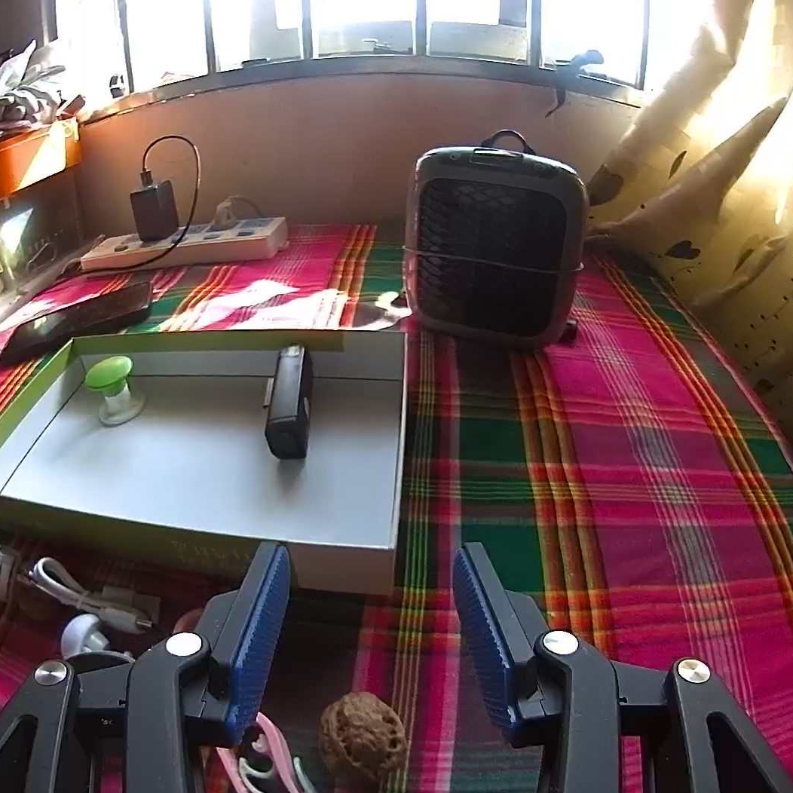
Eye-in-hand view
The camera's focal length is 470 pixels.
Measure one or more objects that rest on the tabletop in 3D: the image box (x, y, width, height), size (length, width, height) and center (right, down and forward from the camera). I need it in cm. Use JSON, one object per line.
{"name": "white charging cable", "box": [30, 557, 122, 77], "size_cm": [5.8, 1.4, 2.7], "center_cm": [-12.3, 8.3, 14.6]}

